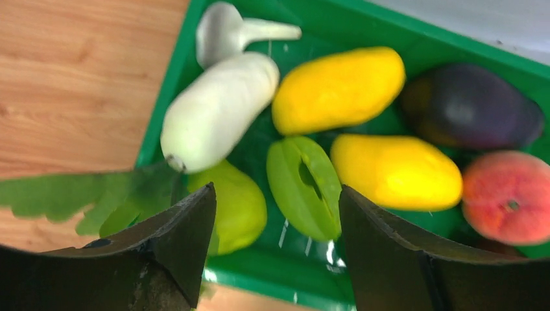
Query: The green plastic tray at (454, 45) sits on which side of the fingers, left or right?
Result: right
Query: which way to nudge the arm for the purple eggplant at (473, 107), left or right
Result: right
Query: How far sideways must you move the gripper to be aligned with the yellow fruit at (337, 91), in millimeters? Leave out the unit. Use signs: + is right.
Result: 47
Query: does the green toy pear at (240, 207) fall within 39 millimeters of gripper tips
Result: no
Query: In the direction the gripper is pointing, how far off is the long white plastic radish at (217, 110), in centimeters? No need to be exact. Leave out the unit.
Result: 7
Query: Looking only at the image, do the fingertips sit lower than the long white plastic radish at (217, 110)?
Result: yes
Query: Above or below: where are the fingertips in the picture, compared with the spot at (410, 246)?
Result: above
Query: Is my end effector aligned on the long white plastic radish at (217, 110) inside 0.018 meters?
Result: no
